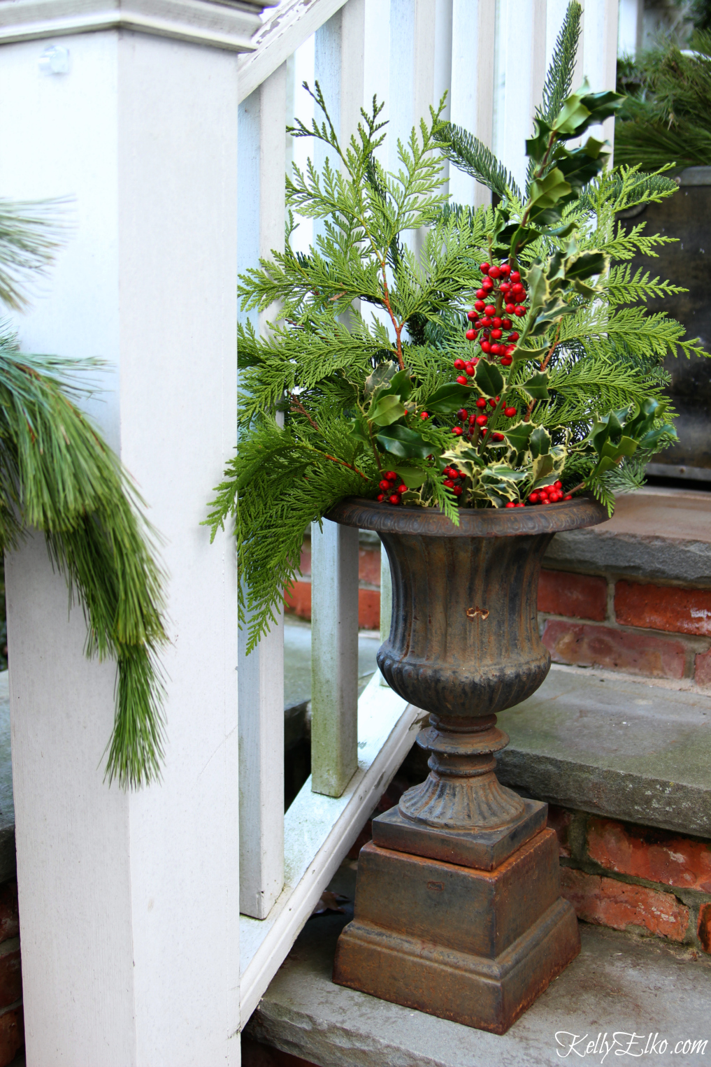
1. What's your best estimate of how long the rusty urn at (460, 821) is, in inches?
20.1 in, roughly.
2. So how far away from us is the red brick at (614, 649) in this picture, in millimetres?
The camera is 1935 mm from the red brick at (614, 649).
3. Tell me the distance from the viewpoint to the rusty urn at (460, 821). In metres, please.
The camera is 1.506 m from the rusty urn at (460, 821).
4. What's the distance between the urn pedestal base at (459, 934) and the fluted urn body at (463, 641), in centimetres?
Somewhere around 29.3 cm.
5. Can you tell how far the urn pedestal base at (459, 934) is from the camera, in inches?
58.3 in.
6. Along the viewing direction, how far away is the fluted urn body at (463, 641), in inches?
Looks like 57.9 in.
